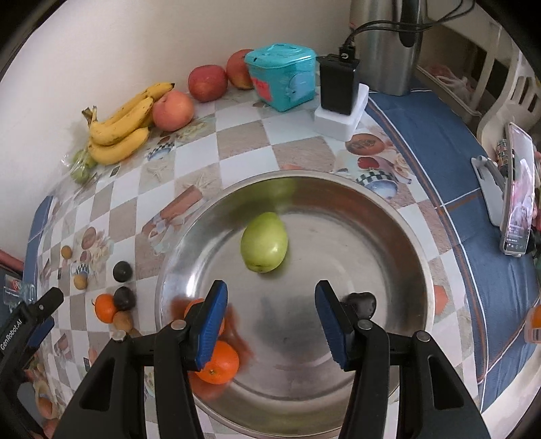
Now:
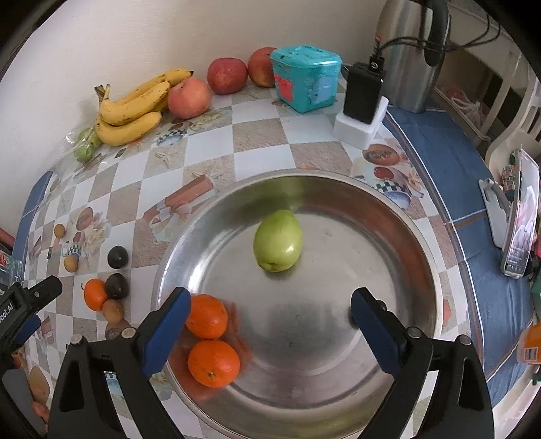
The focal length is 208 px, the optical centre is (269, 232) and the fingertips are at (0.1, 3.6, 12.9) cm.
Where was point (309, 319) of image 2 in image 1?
[300, 315]
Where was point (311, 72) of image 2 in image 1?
[286, 71]
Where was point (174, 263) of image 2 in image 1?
[172, 272]
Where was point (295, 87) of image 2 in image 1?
[272, 87]
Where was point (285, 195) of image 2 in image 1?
[269, 197]
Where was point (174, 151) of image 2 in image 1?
[164, 164]
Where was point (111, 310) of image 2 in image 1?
[121, 320]
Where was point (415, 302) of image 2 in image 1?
[407, 291]
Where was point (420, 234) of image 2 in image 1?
[405, 222]
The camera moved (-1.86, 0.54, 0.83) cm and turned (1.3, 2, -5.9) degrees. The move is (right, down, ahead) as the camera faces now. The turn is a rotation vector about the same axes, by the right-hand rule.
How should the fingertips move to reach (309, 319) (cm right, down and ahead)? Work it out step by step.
Same point in image 1: (300, 315)
Lens distortion: small
Corrected for the turn = (300, 315) rotated by (-1.3, -2, 5.9) degrees = (284, 323)
Parallax in x = 284 − 309 = -25 px
Pixels from centre = 284 − 269 = 15 px
Depth = (focal length × move right − pixels from centre × move ahead) ÷ parallax = (208 × (-1.86) − 15 × 0.83) ÷ (-25) = (-386.88 − 12.45) ÷ (-25) = -399.33 ÷ (-25) = 16.0 cm
Right of the camera ≈ 3.3 cm
Down from the camera ≈ 7.3 cm
From the fingertips = (right, down, depth) − fingertips = (3.3, 7.3, 16.0) − (0.1, 3.6, 12.9) = (3.2, 3.7, 3.1) cm
Between the fingers? no
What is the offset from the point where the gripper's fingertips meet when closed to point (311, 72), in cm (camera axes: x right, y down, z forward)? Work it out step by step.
Same point in image 1: (286, 71)
Lens distortion: too large to triangulate
Depth by eye ≈ 19.3 cm
Right of the camera ≈ 5.1 cm
Down from the camera ≈ -19.4 cm
From the fingertips = (right, down, depth) − fingertips = (5.1, -19.4, 19.3) − (0.1, 3.6, 12.9) = (5.0, -23.0, 6.4) cm
Between the fingers? no
